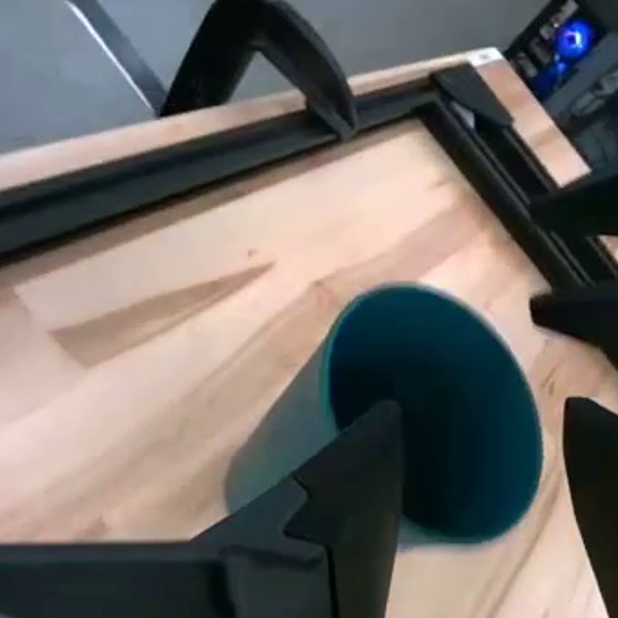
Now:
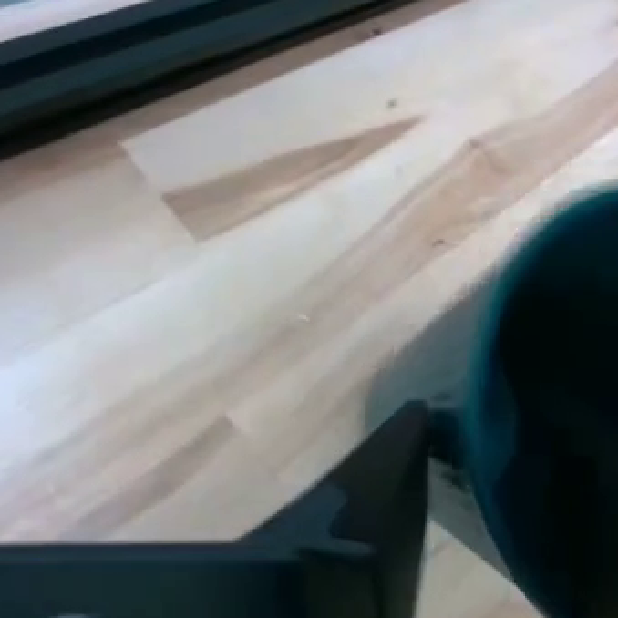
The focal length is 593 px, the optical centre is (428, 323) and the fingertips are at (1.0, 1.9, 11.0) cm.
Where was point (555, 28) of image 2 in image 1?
[384, 190]
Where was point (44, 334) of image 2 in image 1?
out of view
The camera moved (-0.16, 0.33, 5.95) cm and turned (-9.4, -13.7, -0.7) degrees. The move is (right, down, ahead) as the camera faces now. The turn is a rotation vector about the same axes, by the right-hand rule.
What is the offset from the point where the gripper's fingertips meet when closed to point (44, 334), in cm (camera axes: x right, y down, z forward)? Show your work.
Same point in image 1: out of view, so can't triangulate
Depth by eye ≈ 15.9 cm
Right of the camera = (x - centre x) · depth / focal length = (44 - 428) · 15.9 / 593 = -10.3 cm
Down from the camera = (y - centre y) · depth / focal length = (334 - 323) · 15.9 / 593 = 0.3 cm
From the fingertips = (right, down, depth) - fingertips = (-10.3, 0.3, 15.9) - (1.0, 1.9, 11.0) = (-11.3, -1.6, 4.9) cm
Between the fingers? no
